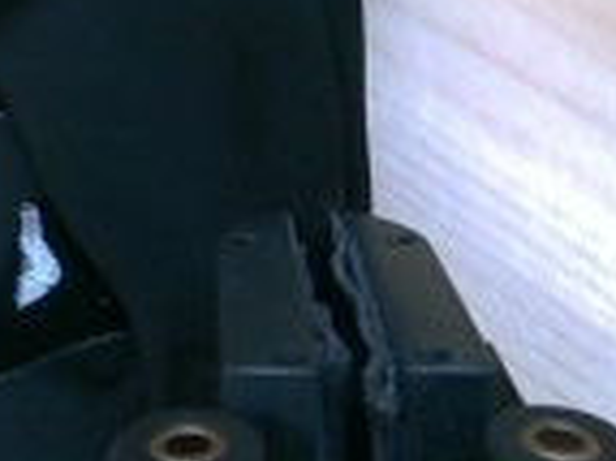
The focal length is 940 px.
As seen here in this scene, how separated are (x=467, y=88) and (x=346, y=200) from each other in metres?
0.03

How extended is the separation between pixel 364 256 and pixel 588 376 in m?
0.07

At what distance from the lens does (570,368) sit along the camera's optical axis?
153 millimetres

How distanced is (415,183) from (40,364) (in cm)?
6.9

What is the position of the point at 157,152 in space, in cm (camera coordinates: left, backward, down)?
(2.6, -15.8, -1.3)

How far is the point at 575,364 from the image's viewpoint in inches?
6.04

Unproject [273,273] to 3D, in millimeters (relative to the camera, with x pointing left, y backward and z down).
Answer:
(4, -99, 5)

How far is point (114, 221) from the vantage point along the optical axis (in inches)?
5.98

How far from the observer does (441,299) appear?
0.299ft

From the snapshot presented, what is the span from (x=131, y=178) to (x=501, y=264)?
63 mm

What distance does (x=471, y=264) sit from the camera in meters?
0.16

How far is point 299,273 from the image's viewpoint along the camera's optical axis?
0.330 ft

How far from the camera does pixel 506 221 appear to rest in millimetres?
161

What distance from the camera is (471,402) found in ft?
0.26

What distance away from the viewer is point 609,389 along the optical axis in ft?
0.50

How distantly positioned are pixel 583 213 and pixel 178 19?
78mm

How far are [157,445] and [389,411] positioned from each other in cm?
2.0

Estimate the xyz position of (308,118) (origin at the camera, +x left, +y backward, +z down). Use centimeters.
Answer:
(0.0, -15.8, -1.9)
